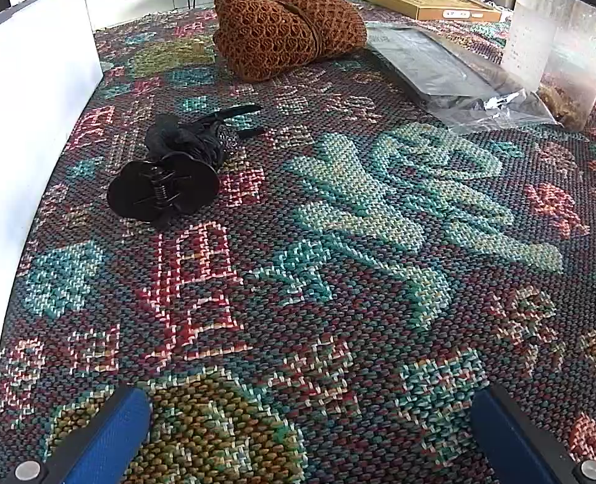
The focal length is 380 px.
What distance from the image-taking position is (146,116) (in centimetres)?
22.6

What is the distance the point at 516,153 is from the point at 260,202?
0.510ft

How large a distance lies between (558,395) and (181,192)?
0.535 ft

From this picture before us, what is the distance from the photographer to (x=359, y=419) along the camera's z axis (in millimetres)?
102

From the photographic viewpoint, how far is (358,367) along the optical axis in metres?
0.11

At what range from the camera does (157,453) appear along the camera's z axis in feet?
0.31

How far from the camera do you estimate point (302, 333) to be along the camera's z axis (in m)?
0.12

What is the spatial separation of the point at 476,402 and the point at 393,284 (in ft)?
0.17

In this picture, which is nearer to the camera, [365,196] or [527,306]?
[527,306]

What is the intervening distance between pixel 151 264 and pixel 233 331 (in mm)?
48

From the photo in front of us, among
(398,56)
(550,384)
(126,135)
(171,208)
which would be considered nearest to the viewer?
(550,384)

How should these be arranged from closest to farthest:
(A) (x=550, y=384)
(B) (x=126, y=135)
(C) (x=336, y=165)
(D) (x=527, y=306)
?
(A) (x=550, y=384) < (D) (x=527, y=306) < (C) (x=336, y=165) < (B) (x=126, y=135)

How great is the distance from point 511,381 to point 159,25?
1.649 feet

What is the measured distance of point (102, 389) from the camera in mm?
108

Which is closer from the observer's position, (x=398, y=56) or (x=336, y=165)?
(x=336, y=165)

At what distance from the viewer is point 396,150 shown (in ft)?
0.64

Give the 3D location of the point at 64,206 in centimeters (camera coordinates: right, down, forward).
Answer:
(-12.2, -2.1, 17.2)

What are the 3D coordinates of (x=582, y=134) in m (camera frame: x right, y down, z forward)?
(0.219, -0.091, 0.227)

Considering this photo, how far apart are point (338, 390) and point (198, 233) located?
8.6 centimetres

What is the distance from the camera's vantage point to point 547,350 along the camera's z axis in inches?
4.48

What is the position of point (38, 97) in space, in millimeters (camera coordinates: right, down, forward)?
(-152, -89, 174)

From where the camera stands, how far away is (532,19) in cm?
19.6
